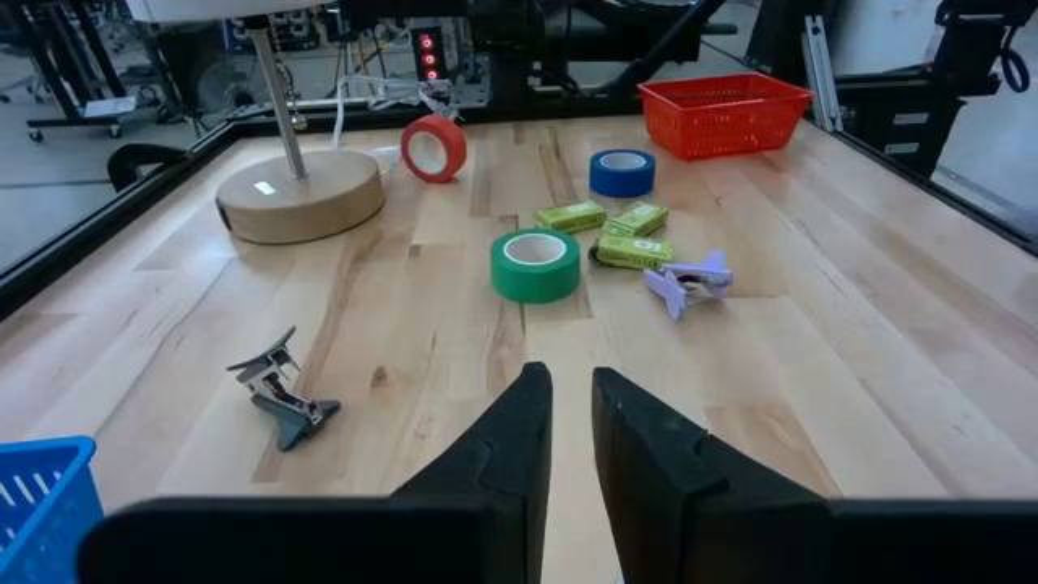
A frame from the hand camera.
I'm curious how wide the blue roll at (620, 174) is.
Around 6.4 cm, I'd say.
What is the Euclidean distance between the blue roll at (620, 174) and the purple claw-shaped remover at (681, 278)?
16.9 cm
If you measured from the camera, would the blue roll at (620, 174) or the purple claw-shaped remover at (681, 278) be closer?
Pretty sure it's the purple claw-shaped remover.
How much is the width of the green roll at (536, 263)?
roughly 6.7 cm
